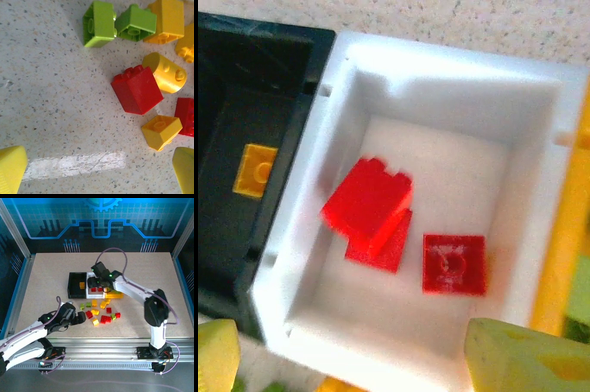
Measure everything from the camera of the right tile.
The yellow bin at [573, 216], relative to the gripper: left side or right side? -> right
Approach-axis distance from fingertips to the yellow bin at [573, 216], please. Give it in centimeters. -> 5.6
